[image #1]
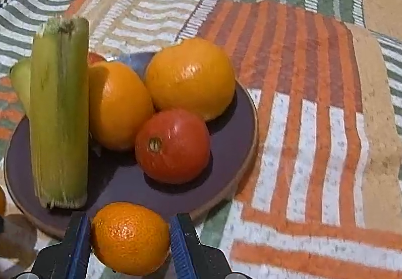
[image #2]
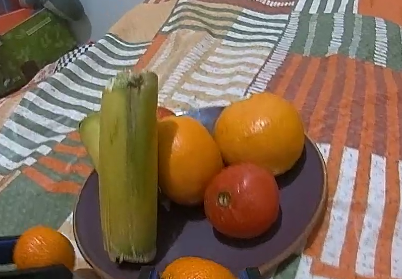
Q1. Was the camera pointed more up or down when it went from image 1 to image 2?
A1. Up

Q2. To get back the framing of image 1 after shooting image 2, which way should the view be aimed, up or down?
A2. Down

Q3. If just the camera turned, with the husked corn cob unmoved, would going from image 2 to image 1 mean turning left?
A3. No

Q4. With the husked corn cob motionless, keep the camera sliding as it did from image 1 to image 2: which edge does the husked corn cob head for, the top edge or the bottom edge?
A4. The bottom edge

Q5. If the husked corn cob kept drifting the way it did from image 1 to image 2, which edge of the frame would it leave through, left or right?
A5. Right

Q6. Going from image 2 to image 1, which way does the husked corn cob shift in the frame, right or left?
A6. Left

